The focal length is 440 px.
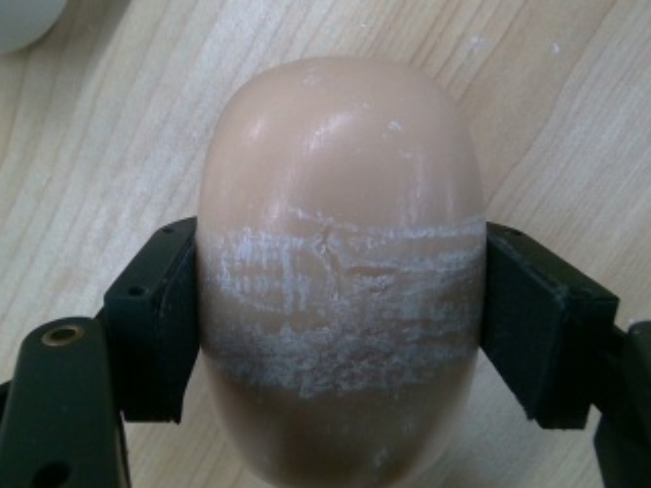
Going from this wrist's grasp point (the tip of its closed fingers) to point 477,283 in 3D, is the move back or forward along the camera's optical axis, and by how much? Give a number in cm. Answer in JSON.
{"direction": "back", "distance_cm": 3.5}

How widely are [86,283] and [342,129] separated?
0.305 feet

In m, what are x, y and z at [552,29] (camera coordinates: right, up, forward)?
(0.056, 0.053, 0.114)

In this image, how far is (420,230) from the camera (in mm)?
67

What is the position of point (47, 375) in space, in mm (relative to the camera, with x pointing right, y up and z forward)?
(-36, -17, 54)

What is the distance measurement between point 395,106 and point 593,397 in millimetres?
53

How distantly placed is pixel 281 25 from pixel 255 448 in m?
0.097

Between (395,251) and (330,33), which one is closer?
(395,251)

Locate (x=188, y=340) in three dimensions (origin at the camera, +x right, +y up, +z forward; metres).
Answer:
(-0.024, -0.017, 0.075)

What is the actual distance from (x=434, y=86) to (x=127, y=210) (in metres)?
0.085

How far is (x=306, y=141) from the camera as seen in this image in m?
0.065

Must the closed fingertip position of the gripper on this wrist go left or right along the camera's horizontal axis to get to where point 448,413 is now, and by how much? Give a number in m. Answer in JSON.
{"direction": "right", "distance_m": 0.021}

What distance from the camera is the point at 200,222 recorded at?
74 mm

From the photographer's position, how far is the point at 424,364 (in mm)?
73

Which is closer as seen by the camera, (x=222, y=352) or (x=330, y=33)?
(x=222, y=352)

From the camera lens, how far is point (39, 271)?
119 mm

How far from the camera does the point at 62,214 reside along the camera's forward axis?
116 millimetres

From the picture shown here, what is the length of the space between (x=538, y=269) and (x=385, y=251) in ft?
0.082

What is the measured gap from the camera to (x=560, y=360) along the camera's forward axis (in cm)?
6.7

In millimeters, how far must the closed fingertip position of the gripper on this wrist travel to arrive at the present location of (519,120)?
60

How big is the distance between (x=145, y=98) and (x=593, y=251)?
0.126 metres

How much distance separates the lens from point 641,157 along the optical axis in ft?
0.396

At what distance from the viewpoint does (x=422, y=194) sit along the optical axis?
6.8cm

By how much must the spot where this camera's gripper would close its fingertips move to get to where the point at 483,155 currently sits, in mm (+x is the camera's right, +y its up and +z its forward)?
(40, 25, 7)

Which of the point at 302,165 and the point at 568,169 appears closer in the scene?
the point at 302,165
